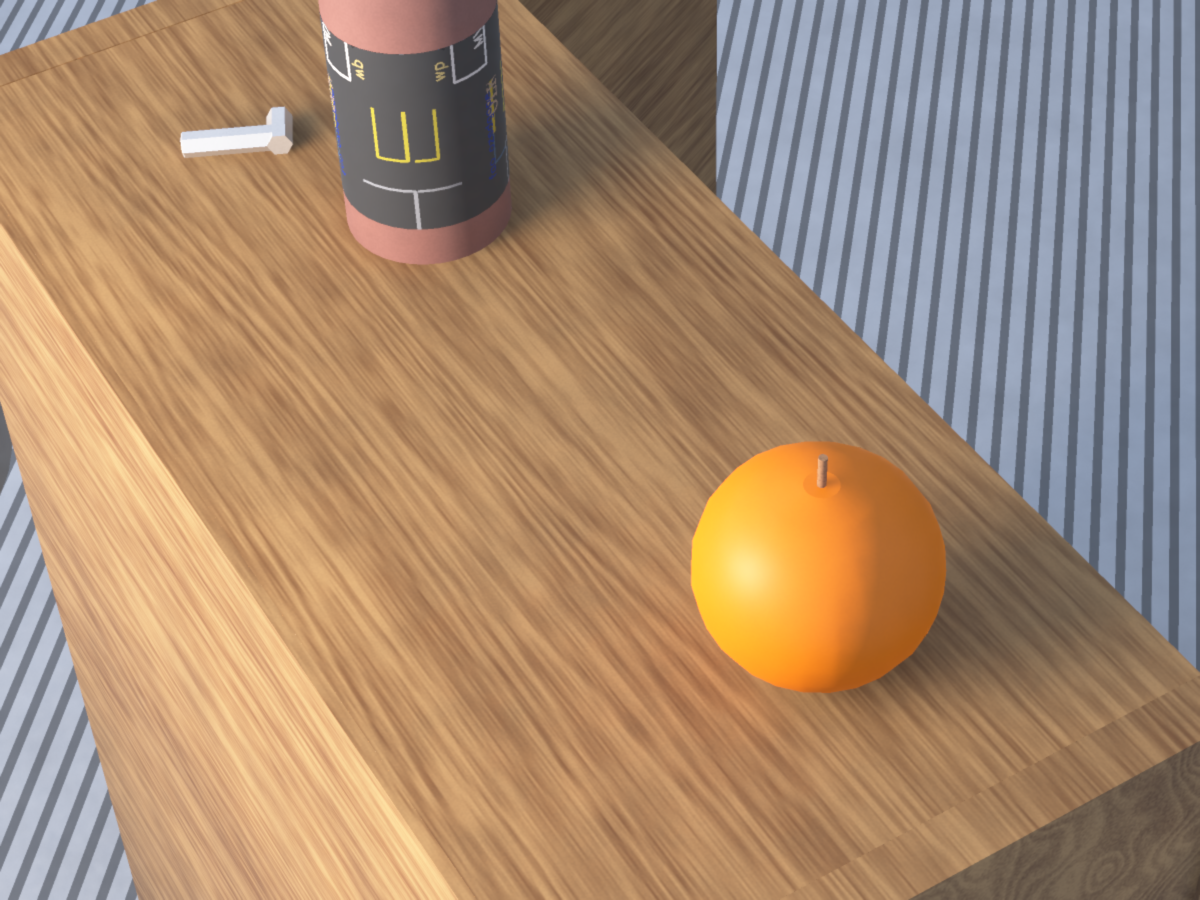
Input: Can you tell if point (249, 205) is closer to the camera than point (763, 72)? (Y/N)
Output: Y.
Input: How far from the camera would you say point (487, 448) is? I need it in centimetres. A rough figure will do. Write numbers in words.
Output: Seventy-six centimetres.
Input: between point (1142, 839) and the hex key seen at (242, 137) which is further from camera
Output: The hex key seen at (242, 137).
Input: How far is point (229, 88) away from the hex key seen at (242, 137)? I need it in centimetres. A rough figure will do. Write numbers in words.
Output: Four centimetres.
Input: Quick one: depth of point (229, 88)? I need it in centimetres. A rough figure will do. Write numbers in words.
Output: Ninety centimetres.
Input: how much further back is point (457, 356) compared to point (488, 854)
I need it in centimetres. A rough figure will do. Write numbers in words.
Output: Fourteen centimetres.
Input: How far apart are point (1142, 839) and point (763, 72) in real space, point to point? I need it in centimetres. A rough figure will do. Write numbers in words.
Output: One hundred forty-six centimetres.
